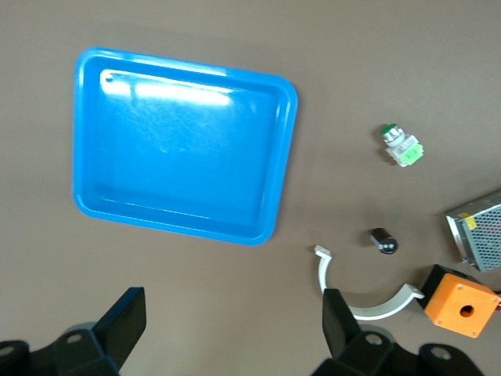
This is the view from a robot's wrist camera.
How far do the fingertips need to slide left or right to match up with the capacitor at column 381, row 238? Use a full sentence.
Measured left/right from the fingertips, the capacitor at column 381, row 238 sits 210mm to the right.
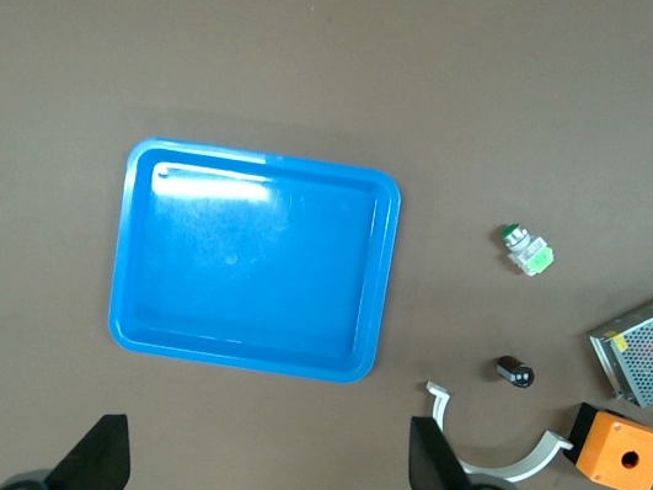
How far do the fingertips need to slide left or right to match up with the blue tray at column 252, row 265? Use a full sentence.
Measured left/right from the fingertips, the blue tray at column 252, row 265 sits 49mm to the left.
